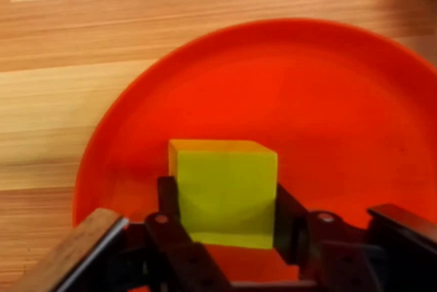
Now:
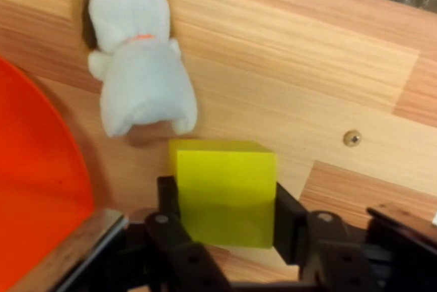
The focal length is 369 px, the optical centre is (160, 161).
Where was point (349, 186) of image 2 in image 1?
out of view
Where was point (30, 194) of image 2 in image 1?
[358, 186]
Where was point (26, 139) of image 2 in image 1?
[345, 127]
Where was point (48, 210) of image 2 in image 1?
[383, 196]
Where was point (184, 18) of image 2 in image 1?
out of view
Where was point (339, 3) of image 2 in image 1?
out of view
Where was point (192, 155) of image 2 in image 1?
moved
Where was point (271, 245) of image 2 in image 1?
on the gripper
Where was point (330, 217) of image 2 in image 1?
on the gripper
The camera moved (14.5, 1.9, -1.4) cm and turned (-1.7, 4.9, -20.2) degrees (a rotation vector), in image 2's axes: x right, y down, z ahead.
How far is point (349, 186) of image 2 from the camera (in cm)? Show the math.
Same point in image 1: out of view, so can't triangulate
Depth ≈ 19.2 cm
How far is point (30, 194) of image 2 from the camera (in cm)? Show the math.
Same point in image 1: (358, 186)
Lens distortion: small
Corrected for the turn = (358, 186) rotated by (1.7, -4.9, 20.2) degrees = (301, 233)
Parallax in x = 301 - 30 = 271 px
Pixels from centre = 301 - 160 = 141 px
Depth = (focal length * move right - pixels from centre * move ahead) / parallax = (369 * 14.5 - 141 * (-1.4)) / 271 = (5350.5 - (-197.4)) / 271 = 5547.9 / 271 = 20.5 cm
